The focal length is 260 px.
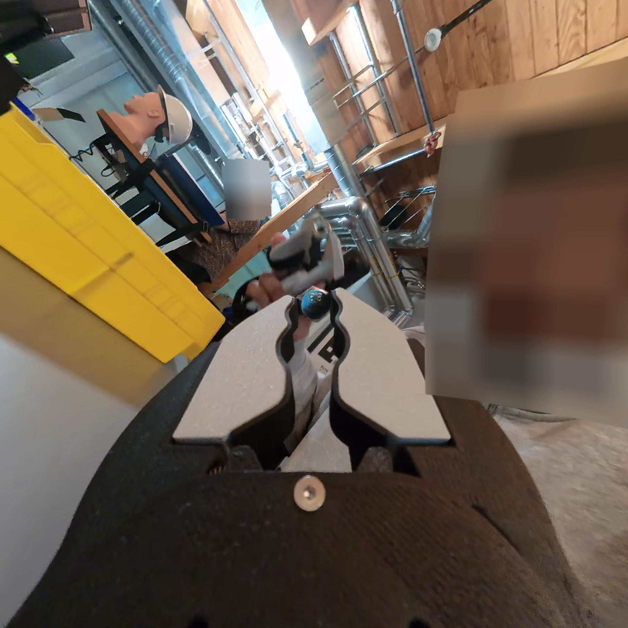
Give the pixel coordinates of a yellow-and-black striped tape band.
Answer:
[394,276]

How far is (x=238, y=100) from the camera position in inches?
150.25

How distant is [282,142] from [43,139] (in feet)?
13.960

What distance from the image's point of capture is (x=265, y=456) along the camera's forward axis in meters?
0.356

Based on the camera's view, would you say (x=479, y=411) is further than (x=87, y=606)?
Yes

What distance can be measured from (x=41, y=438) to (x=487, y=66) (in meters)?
3.075

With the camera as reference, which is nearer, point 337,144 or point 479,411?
point 479,411

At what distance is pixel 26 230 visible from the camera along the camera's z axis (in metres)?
0.260

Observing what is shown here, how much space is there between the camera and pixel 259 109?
12.232ft

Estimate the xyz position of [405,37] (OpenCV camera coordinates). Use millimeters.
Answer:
(601, -1825, 1737)

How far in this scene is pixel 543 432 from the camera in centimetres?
24.9

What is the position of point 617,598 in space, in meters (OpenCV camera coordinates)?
(0.190, 0.178, 0.165)

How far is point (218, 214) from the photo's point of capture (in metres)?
1.636

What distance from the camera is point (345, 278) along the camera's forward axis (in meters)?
0.371

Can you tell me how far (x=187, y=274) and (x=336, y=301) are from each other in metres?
2.199

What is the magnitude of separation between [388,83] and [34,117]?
402.4cm

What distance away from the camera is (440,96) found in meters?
2.341

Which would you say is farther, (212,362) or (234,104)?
(234,104)

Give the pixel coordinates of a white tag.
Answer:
(327, 353)
